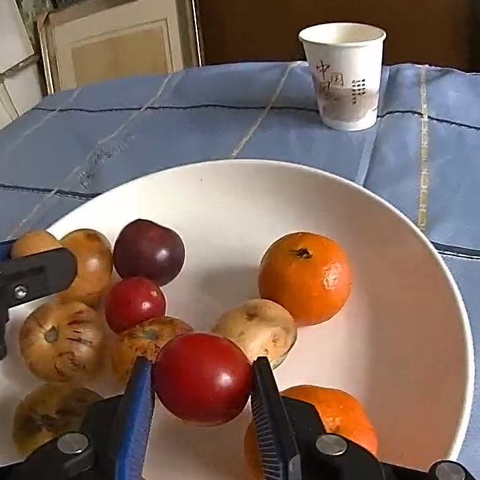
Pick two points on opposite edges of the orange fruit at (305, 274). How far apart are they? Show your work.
Physical size ≈ 4.3 cm
Opposite edges: (269, 247), (344, 303)
Size in the image = √((344 − 269)² + (303 − 247)²) = 94 px
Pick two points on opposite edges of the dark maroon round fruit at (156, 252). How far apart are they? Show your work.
Physical size ≈ 3.9 cm
Opposite edges: (115, 245), (184, 258)
Size in the image = √((184 − 115)² + (258 − 245)²) = 70 px
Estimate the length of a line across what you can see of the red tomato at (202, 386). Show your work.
Physical size ≈ 2.8 cm
Opposite edges: (202, 332), (202, 424)
Size in the image = 424 − 332 = 92 px
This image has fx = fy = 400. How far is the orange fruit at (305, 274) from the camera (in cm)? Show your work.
Distance = focal length × physical size / size in the image = 400 × 4.3 / 94 = 18.3 cm
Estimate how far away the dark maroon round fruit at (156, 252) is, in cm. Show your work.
Distance = focal length × physical size / size in the image = 400 × 3.9 / 70 = 22.3 cm
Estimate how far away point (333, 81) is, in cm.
28.9
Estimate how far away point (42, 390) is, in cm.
15.6
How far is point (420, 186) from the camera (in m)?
0.252
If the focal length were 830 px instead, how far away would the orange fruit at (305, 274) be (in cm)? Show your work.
Distance = focal length × physical size / size in the image = 830 × 4.3 / 94 = 38.0 cm
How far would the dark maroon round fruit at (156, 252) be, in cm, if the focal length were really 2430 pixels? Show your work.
Distance = focal length × physical size / size in the image = 2430 × 3.9 / 70 = 135.4 cm
